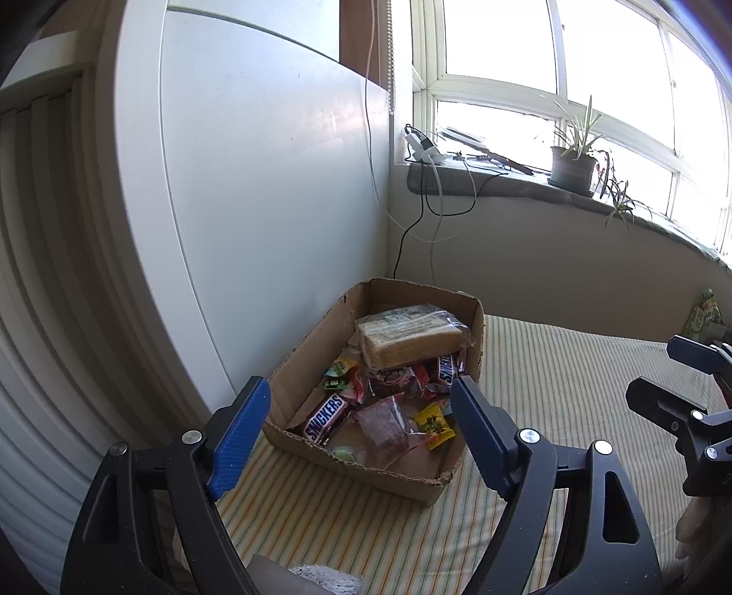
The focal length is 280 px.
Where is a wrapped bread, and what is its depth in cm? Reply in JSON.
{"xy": [411, 339], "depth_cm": 28.9}
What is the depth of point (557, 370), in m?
0.307
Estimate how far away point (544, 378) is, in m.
0.298
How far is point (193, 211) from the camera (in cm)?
17.4
